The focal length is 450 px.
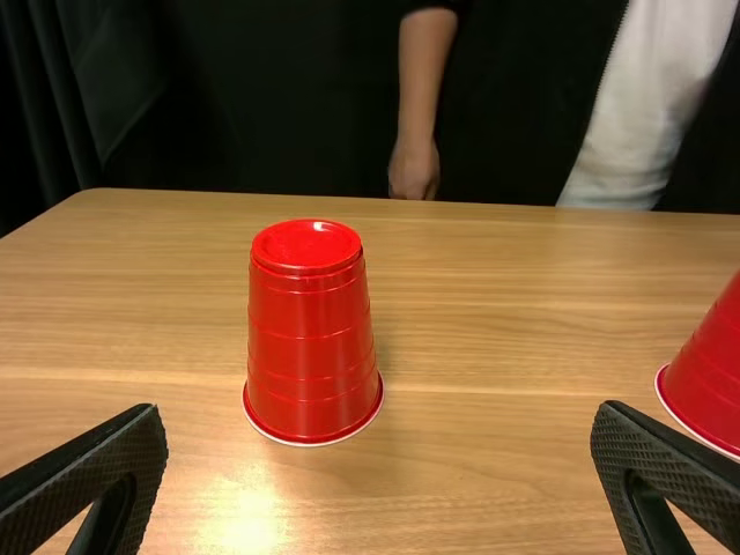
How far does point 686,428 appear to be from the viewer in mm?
290

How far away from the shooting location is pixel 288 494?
0.24 metres

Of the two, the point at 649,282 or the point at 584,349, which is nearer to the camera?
the point at 584,349

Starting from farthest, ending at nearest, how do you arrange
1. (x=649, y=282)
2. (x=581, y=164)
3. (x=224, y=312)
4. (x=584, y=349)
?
(x=581, y=164) → (x=649, y=282) → (x=224, y=312) → (x=584, y=349)

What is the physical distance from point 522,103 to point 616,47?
0.13 metres

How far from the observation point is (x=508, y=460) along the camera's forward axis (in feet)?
0.87

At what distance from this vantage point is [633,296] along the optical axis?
0.43 metres

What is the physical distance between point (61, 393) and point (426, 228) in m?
0.38

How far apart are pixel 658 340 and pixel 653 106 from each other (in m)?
0.38

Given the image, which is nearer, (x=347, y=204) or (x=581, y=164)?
(x=347, y=204)

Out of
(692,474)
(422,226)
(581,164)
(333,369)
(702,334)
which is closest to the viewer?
(692,474)

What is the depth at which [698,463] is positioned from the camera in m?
0.06

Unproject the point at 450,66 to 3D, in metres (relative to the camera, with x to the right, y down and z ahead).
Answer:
(0.103, -0.282, 0.608)

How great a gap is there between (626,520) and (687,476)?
16 mm

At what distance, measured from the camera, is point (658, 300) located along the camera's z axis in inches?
16.60

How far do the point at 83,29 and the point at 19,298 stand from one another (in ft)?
1.39

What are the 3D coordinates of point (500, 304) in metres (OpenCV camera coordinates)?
(0.113, 0.026, 0.406)

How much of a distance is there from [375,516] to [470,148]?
1.748ft

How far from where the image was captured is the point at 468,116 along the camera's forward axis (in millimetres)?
628

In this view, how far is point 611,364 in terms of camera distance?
342 mm

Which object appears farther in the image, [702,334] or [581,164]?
[581,164]

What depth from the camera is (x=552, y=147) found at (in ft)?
2.04

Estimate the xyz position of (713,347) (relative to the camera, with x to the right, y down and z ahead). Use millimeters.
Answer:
(209, 44, 275)
